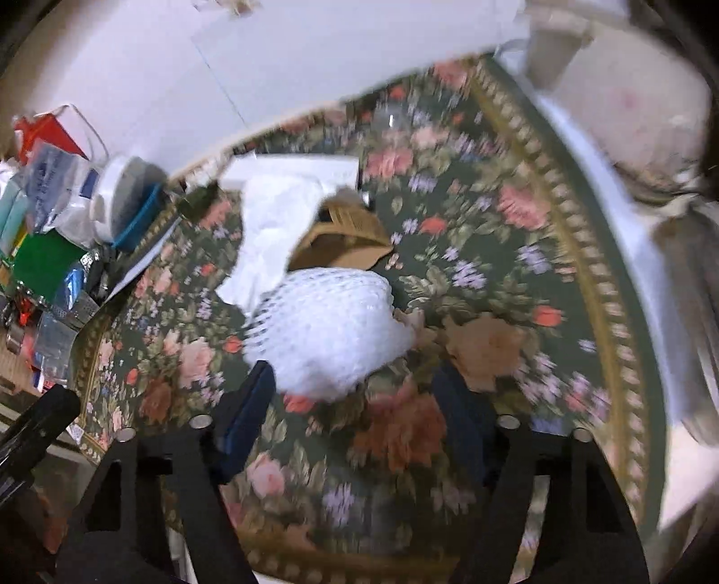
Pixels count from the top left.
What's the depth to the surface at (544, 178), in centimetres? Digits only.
20
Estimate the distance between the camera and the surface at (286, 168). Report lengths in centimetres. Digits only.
27
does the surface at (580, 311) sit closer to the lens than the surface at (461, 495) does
no
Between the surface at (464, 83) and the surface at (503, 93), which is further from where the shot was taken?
surface at (464, 83)
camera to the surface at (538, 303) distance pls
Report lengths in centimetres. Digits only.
16
